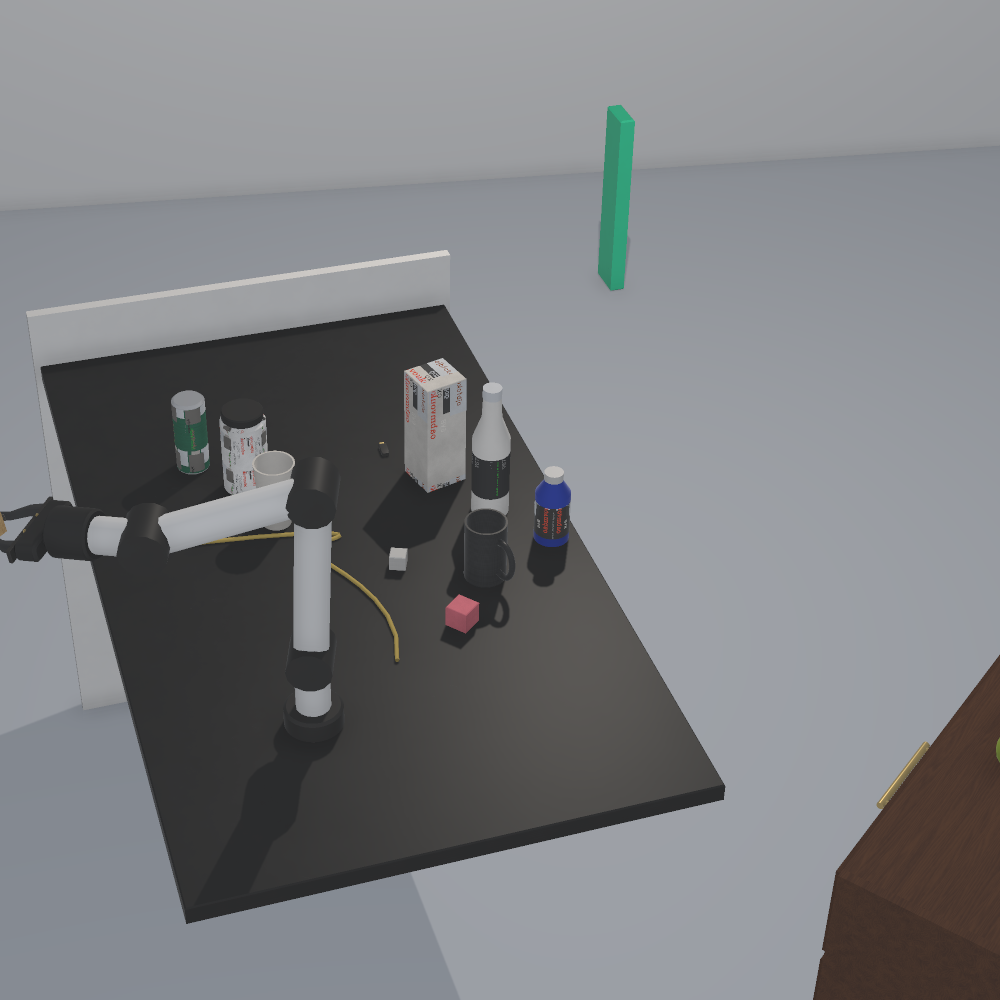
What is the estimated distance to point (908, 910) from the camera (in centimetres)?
245.1

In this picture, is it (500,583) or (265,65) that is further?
(265,65)

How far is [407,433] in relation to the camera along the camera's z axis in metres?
3.19

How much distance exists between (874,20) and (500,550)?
3257 mm

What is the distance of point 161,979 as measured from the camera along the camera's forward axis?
3423mm

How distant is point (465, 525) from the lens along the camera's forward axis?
2.97 m

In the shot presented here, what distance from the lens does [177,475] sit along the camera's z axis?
3.22m

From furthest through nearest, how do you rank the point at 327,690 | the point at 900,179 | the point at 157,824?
the point at 900,179 > the point at 157,824 > the point at 327,690

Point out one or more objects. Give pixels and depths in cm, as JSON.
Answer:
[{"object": "box", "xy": [435, 424], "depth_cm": 312.7}, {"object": "block", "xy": [462, 613], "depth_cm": 290.6}]

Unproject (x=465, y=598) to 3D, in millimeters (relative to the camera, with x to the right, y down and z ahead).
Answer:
(-51, 145, 2934)

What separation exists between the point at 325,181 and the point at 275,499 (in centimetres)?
333.0

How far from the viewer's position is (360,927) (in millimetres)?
3525

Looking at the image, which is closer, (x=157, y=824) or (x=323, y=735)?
(x=323, y=735)

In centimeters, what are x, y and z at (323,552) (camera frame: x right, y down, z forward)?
(-22.7, 6.8, 256.0)

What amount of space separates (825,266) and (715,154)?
2.096 feet

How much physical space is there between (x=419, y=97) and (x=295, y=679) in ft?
10.57

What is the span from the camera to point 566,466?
15.256ft

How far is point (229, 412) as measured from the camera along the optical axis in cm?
310.4
